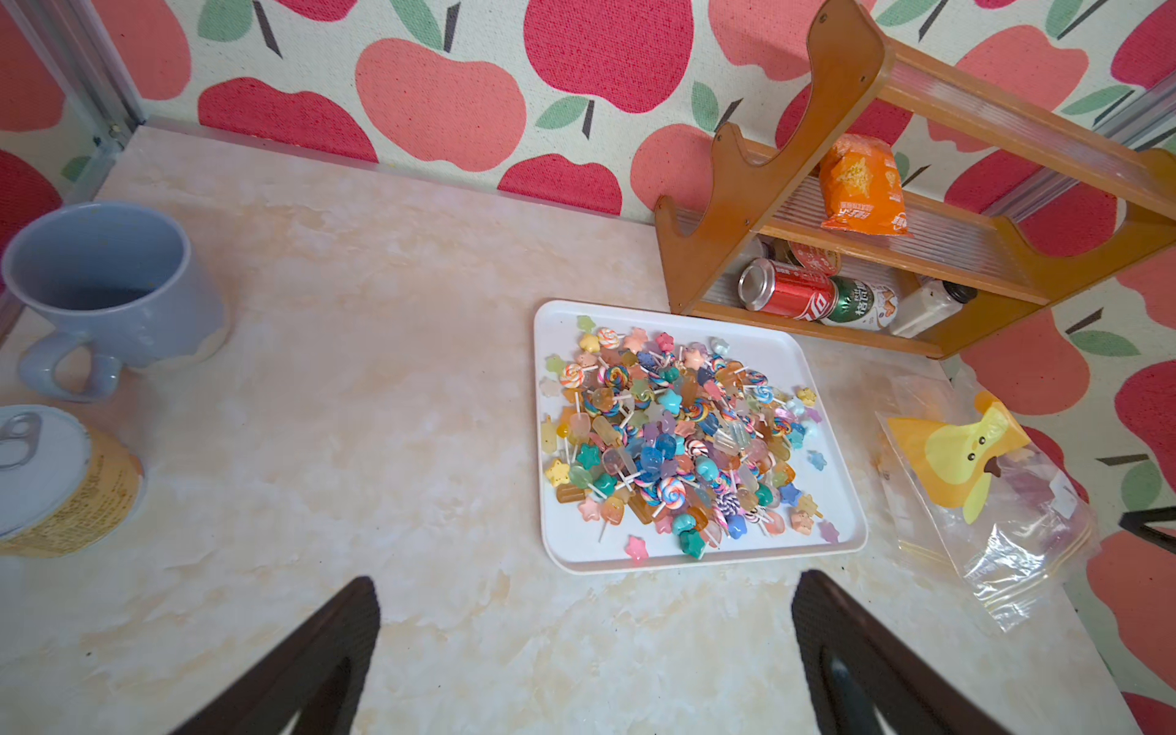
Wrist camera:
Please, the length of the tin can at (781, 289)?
12.5 centimeters
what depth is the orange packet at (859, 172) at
44.6 centimeters
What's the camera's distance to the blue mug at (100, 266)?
30.9 centimeters
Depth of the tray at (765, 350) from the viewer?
56.0 centimeters
